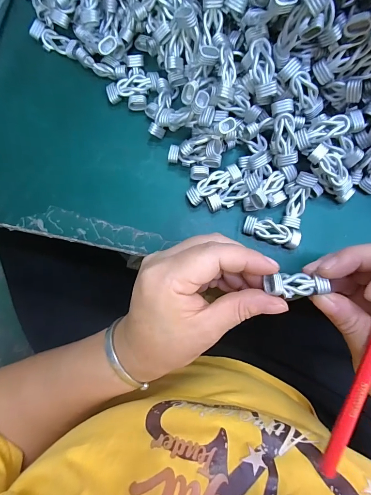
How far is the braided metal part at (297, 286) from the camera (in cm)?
19.6
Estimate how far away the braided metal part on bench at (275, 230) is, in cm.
24.3
